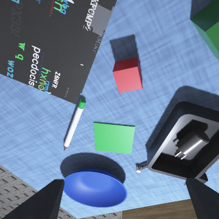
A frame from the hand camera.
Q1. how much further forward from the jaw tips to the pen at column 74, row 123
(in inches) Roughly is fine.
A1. 7 inches

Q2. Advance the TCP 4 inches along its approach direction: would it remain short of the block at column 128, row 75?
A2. Yep

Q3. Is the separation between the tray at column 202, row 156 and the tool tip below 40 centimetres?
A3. Yep

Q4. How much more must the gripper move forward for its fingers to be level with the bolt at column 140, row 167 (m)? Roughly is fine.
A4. 0.18 metres

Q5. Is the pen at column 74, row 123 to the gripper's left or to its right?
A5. Left

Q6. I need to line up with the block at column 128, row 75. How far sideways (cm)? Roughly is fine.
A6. Right 1 centimetre

